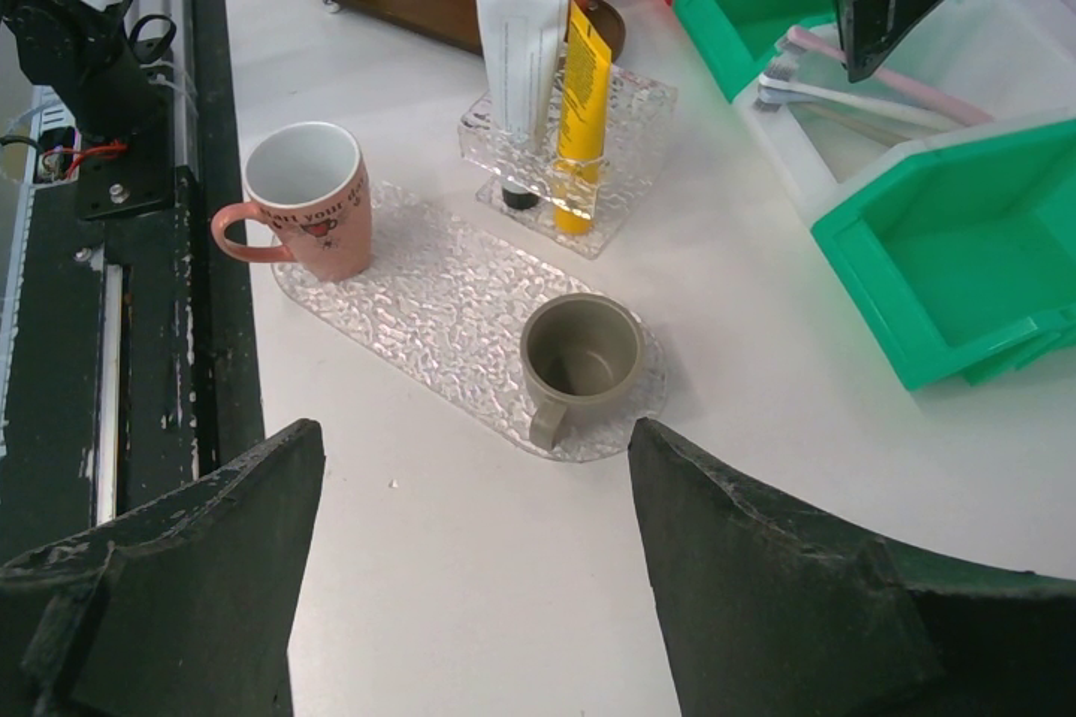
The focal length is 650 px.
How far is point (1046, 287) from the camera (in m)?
0.410
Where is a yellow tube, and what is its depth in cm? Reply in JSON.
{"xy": [582, 135], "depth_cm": 36.6}
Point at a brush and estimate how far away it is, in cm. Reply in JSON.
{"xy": [801, 44], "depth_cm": 42.1}
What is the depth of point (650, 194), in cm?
46.6
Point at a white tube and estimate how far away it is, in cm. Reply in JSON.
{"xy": [516, 41], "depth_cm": 34.9}
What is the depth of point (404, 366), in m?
0.407
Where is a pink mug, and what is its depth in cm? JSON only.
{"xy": [304, 168], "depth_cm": 39.5}
